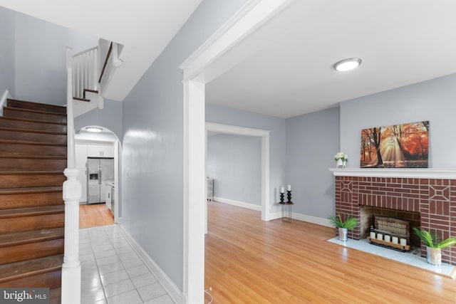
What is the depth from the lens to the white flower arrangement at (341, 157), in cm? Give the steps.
Edges: (334, 156), (347, 156)
Real span across the line of sight ≈ 24.8 cm
Span in the image = 347 - 334 = 13 px
Focal length ≈ 220 px
Depth = focal length * real span / span in the image = 220 * 24.8 / 13 = 419.7 cm
